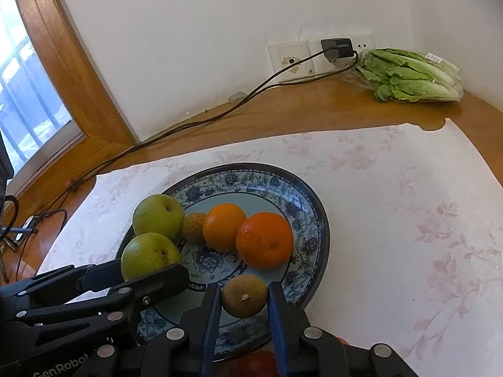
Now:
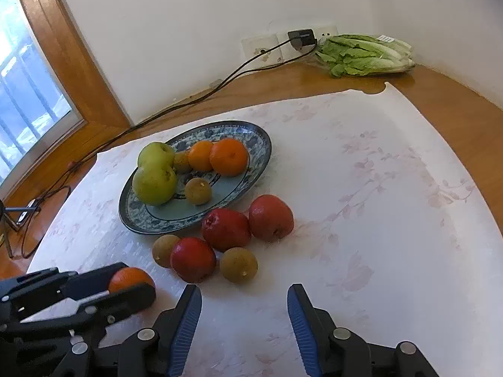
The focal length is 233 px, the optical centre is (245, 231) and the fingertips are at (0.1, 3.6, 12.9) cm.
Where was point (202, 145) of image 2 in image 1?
[225, 214]
